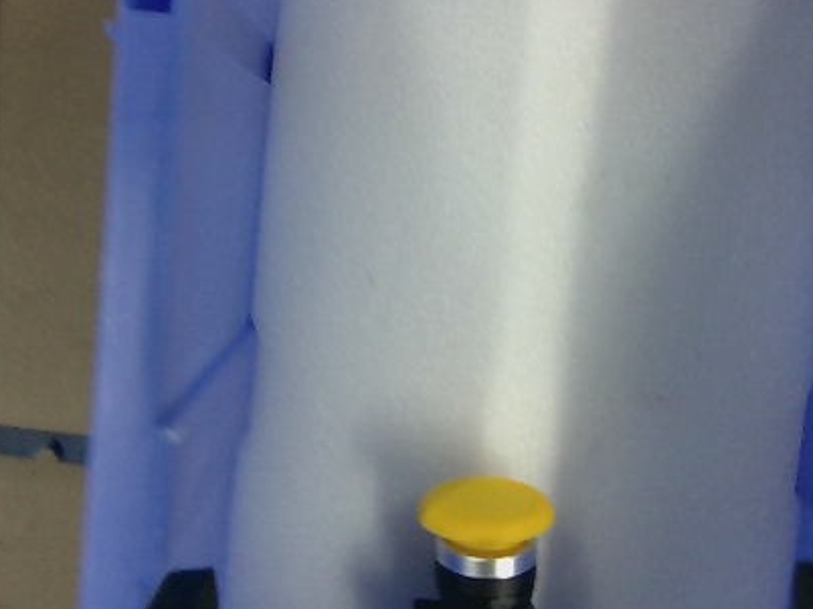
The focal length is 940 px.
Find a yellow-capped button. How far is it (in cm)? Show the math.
Position in the image: (488, 516)
Edges: (419, 510), (552, 522)
Size in pixels = √((552 - 419)² + (522 - 510)²) = 134 px
Real size ≈ 3.8 cm
Depth = focal length · real size / size in pixels = 940 · 3.8 / 134 = 26.7 cm
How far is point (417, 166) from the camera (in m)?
0.280
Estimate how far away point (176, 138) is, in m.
0.173
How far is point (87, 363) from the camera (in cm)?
31.1
